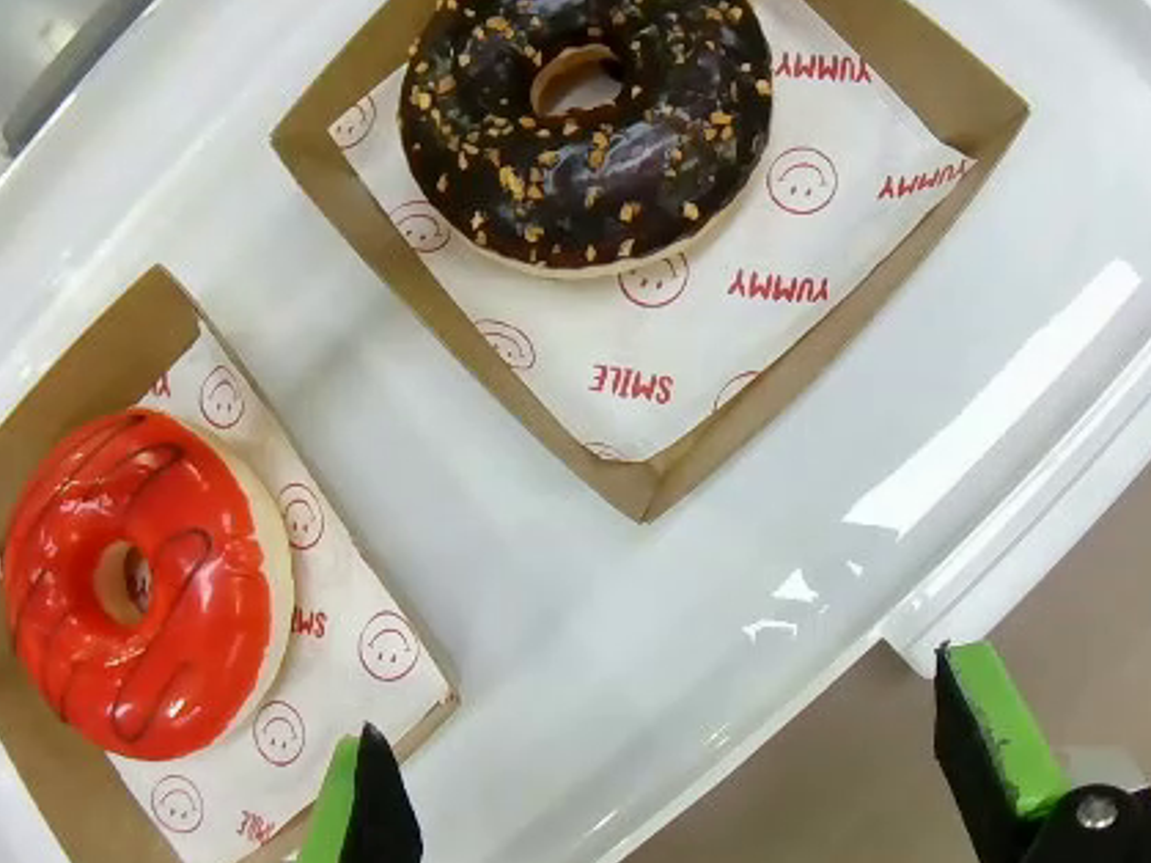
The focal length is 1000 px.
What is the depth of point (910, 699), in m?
0.229
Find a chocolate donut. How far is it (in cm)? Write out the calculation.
Location: (594, 191)
Edges: (403, 125), (768, 79)
Size in the image = sqrt((768 - 403)**2 + (125 - 79)**2) = 368 px
True size ~ 8.9 cm
Distance = focal length * true size / size in the image = 1000 * 8.9 / 368 = 24.2 cm
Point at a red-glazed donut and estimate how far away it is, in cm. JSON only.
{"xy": [155, 688], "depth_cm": 23.4}
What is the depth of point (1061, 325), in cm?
22.3
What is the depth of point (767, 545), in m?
0.234
